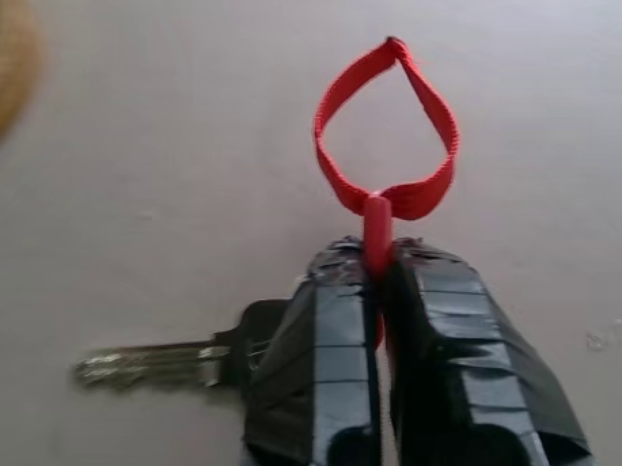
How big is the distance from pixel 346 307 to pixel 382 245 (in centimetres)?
2.2

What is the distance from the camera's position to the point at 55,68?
0.603 feet

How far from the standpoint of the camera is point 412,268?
7.8cm

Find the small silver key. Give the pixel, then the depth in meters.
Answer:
[170, 359], 0.123 meters

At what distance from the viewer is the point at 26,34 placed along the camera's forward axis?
0.587 ft

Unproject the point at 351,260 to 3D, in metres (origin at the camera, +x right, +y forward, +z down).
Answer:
(0.006, 0.085, 0.004)

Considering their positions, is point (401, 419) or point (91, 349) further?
point (91, 349)

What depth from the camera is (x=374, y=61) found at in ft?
0.395

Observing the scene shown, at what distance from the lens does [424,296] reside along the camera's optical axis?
2.81 inches

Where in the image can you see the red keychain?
(386, 150)

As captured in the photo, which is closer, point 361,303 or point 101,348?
point 361,303

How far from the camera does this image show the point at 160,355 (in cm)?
12.3

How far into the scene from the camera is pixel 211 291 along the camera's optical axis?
132 millimetres

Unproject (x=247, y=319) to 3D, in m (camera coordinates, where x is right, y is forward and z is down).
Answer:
(-0.015, 0.125, 0.020)

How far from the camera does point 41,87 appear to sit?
0.178 meters

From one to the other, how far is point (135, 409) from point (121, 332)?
1.9 centimetres

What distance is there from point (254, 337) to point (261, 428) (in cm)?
6.3

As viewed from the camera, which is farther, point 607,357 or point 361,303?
point 607,357
